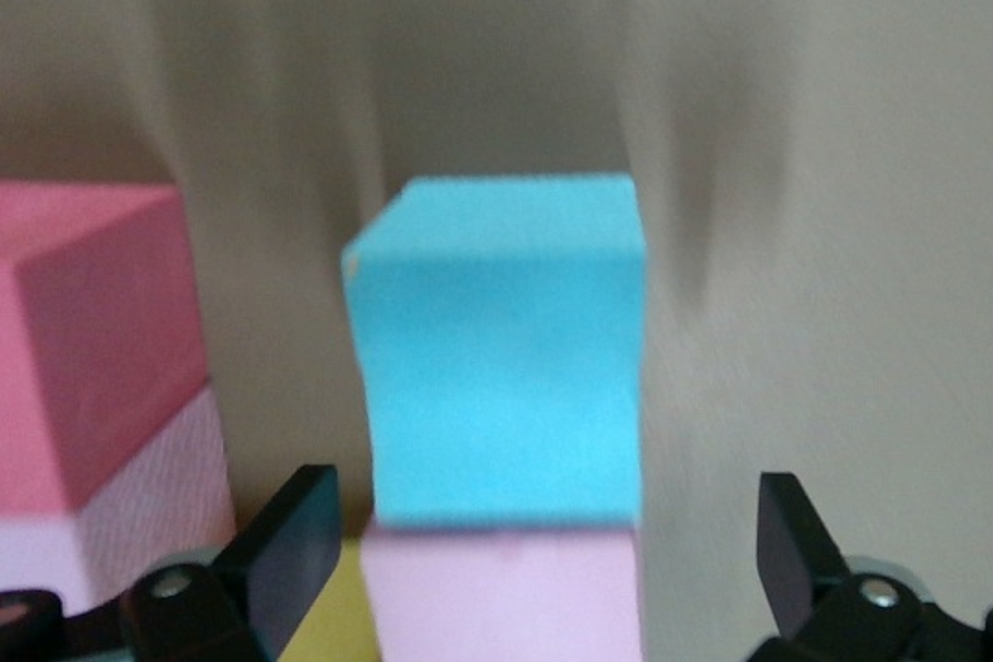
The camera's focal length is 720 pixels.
Q: From the wrist camera view, how far is the light blue foam cube at (502, 351) from the fingertips (cm)?
A: approximately 4.8 centimeters
